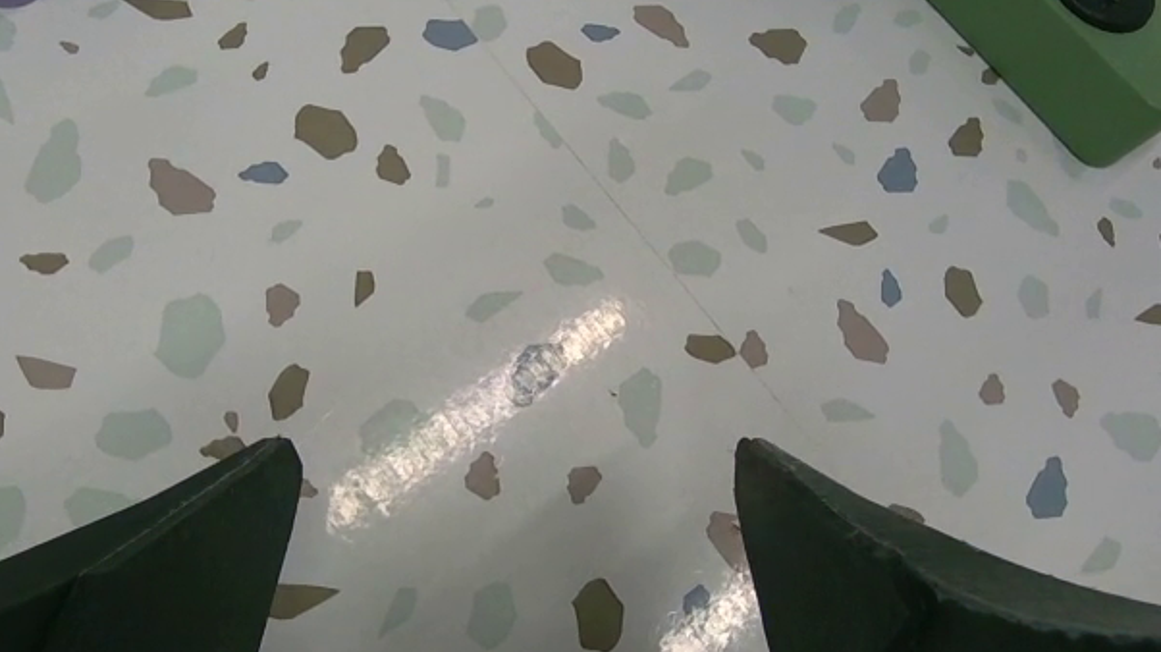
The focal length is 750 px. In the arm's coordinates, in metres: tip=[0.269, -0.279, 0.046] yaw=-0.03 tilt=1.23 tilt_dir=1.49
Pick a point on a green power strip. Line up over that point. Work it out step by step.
Green power strip: pixel (1090, 80)
Where the gripper would land: (499, 488)
Offset right in the image ≈ 0.180 m
Offset up in the image ≈ 0.128 m
Image right, in the arm's axes = (cos(yaw), sin(yaw)) = (cos(-0.03), sin(-0.03)) = (1.000, -0.030)
Image up, in the arm's axes = (-sin(yaw), cos(yaw)) = (0.030, 1.000)
Move = offset right · image right + offset up · image up = 0.180 · (1.000, -0.030) + 0.128 · (0.030, 1.000) = (0.184, 0.123) m
New position = tip + move = (0.269, -0.279) + (0.184, 0.123) = (0.453, -0.156) m
Length of the move = √(0.184² + 0.123²) = 0.221 m
Lined up before moving (within 0.02 m)? 0.221 ≥ 0.02, so no
